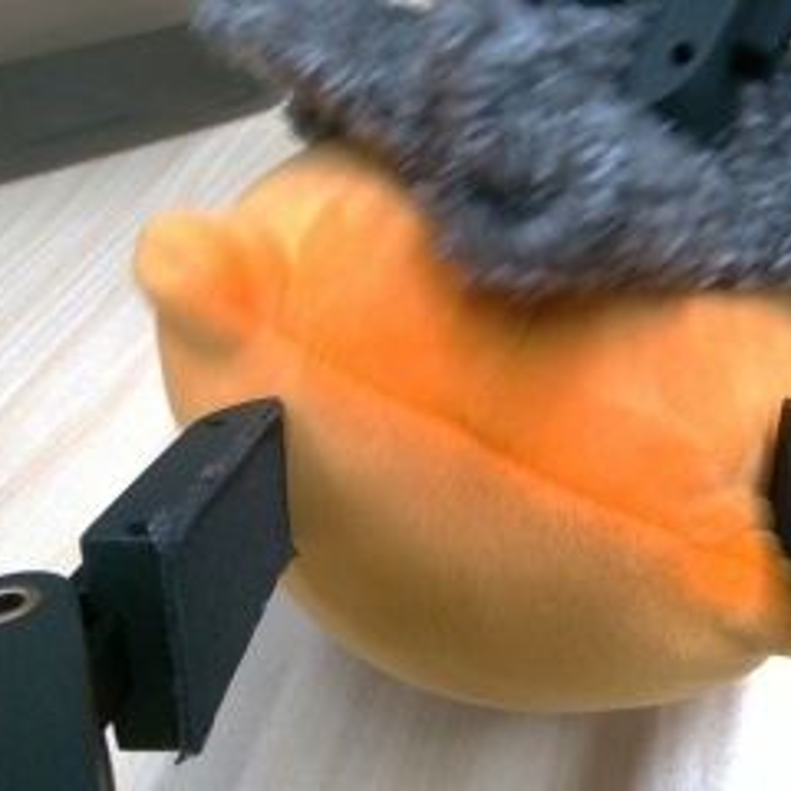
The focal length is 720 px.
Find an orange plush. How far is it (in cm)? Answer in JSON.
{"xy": [538, 565], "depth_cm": 9.7}
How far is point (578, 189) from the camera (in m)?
0.085
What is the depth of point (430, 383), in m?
0.100
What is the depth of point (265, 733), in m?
0.156
